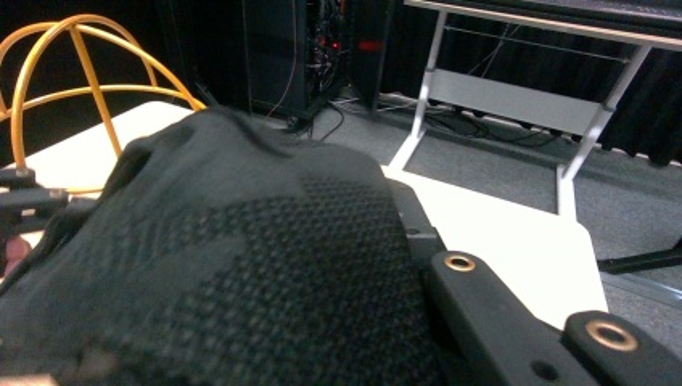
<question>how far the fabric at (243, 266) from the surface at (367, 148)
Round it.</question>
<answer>174 cm</answer>
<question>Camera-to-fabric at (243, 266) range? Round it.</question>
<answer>5 cm</answer>
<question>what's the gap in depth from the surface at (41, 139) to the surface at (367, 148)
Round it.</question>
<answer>65 cm</answer>
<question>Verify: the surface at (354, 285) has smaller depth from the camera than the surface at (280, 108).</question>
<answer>yes</answer>
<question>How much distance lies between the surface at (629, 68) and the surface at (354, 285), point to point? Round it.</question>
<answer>170 cm</answer>
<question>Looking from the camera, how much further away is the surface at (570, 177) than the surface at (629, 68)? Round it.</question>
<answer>30 cm</answer>
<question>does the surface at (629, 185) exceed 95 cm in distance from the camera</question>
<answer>yes</answer>
